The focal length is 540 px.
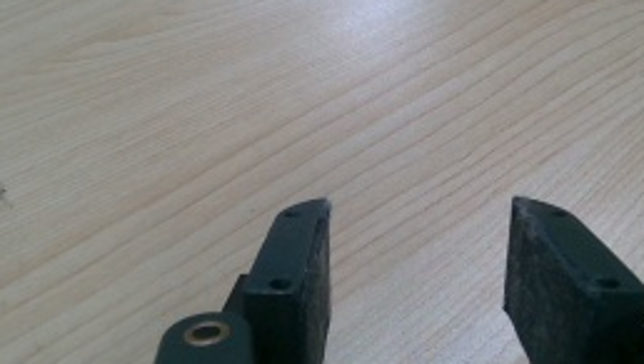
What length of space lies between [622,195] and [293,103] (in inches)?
5.04

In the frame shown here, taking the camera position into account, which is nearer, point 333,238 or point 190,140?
point 333,238

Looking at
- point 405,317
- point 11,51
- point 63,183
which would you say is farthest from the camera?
point 11,51

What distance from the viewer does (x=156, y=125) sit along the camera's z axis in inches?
8.80

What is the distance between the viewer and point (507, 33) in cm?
23.6

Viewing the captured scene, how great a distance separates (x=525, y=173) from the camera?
188 millimetres

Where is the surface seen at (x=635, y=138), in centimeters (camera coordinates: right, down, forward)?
(11.6, -1.6, 19.2)

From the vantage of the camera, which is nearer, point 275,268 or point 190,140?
point 275,268

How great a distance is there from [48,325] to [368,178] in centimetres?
11.4

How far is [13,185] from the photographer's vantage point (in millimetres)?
212

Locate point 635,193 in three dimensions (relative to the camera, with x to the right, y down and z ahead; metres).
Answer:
(0.107, 0.004, 0.177)

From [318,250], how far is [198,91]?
0.528 feet

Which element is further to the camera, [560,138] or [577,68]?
[577,68]

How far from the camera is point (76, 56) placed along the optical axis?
257 millimetres

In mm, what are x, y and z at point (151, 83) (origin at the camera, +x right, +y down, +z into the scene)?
(-72, -42, 240)

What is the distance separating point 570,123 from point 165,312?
15.8cm

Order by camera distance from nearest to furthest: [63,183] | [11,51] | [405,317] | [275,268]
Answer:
[275,268], [405,317], [63,183], [11,51]

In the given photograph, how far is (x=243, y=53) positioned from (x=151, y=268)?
0.109 meters

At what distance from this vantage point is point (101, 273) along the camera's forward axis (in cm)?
18.3

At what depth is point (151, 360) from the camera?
162 millimetres

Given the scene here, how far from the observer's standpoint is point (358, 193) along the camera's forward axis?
191mm

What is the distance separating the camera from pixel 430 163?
0.195 metres

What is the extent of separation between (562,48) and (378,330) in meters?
0.149
